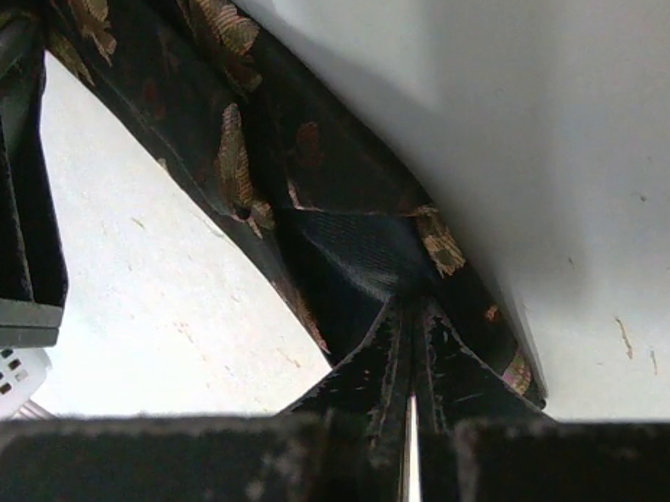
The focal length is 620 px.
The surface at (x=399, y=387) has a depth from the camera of 90 mm.
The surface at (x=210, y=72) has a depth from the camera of 142 mm.
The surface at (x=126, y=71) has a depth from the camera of 165 mm.
